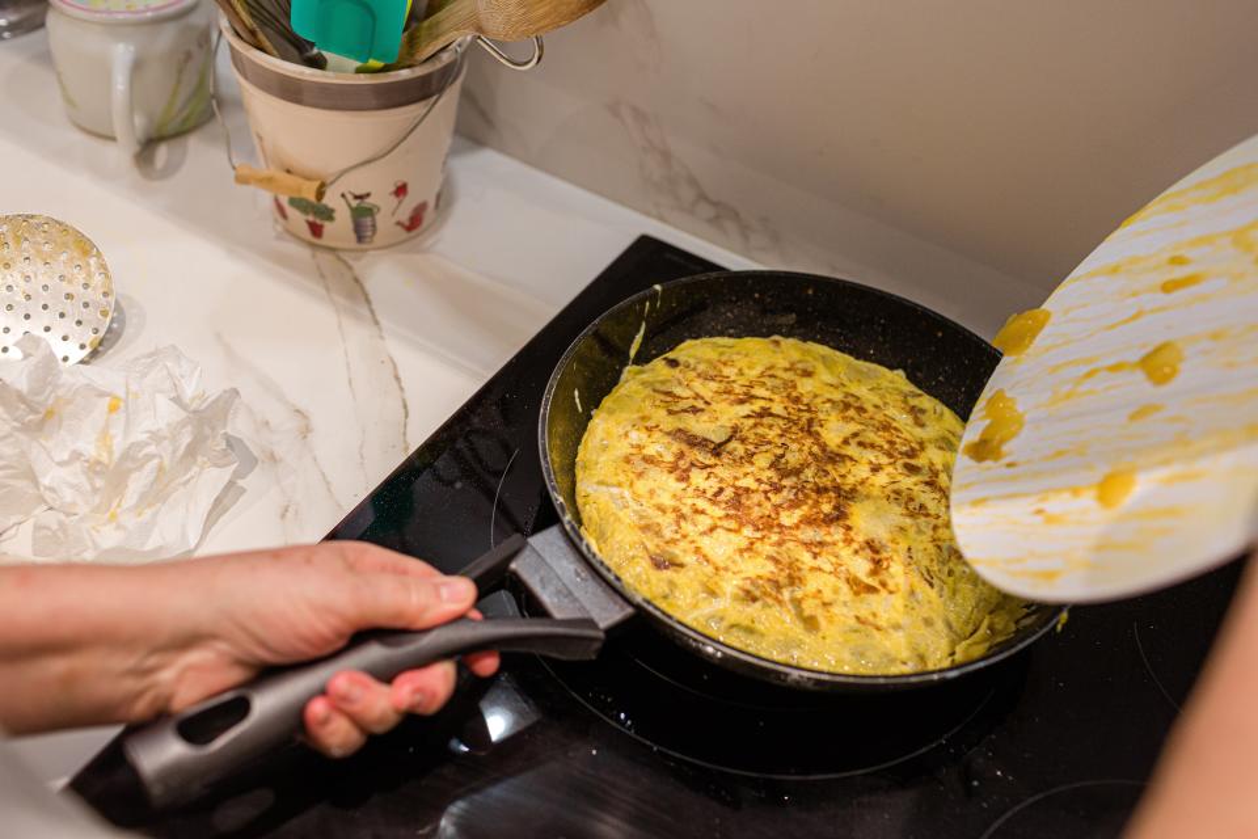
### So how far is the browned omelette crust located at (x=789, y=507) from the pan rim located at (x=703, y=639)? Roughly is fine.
From the browned omelette crust located at (x=789, y=507) to the pan rim located at (x=703, y=639) it is 0.14 m.

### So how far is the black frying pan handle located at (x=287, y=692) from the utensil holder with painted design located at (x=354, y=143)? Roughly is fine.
From the black frying pan handle located at (x=287, y=692) to the utensil holder with painted design located at (x=354, y=143) it is 0.36 m.

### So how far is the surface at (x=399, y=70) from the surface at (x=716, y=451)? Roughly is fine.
From the surface at (x=399, y=70) to the surface at (x=716, y=451) it is 0.27 m.

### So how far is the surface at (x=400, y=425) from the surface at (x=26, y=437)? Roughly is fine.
From the surface at (x=400, y=425) to the surface at (x=26, y=437) it is 0.19 m.

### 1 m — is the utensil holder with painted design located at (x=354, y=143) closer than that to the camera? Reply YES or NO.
YES

